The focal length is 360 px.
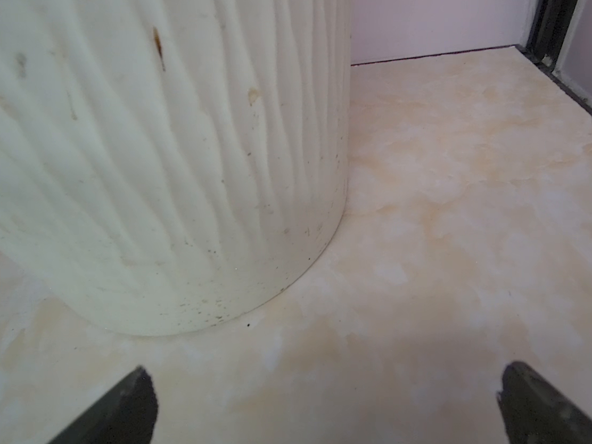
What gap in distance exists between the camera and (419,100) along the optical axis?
346 millimetres

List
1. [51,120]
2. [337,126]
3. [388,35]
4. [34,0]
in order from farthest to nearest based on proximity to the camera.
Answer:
[388,35] > [337,126] > [51,120] > [34,0]

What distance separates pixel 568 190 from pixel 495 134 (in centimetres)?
7.6

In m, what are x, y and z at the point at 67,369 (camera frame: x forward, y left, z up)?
(0.220, 0.125, -0.075)

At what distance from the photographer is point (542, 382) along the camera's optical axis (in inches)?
3.22

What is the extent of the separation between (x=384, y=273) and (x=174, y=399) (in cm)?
13.2

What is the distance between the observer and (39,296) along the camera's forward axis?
25.6 cm

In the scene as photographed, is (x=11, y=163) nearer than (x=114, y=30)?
No

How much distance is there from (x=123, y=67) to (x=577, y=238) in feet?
0.863

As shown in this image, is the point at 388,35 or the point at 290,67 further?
the point at 388,35

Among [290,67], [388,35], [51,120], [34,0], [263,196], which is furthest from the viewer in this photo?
[388,35]

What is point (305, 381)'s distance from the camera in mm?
193

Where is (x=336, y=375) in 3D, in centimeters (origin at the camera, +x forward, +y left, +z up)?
(19.2, -2.2, -7.3)

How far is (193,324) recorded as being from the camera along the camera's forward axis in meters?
0.218

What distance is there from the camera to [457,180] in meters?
0.266

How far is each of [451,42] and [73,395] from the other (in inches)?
19.93

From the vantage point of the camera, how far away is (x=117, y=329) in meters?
0.225

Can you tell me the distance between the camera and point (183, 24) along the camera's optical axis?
10.8 centimetres

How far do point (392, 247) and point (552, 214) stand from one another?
0.114 metres

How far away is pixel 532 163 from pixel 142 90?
280mm

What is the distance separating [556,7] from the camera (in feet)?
1.238

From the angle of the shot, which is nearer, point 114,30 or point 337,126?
point 114,30

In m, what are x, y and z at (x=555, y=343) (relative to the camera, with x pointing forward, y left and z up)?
(0.181, -0.136, -0.059)
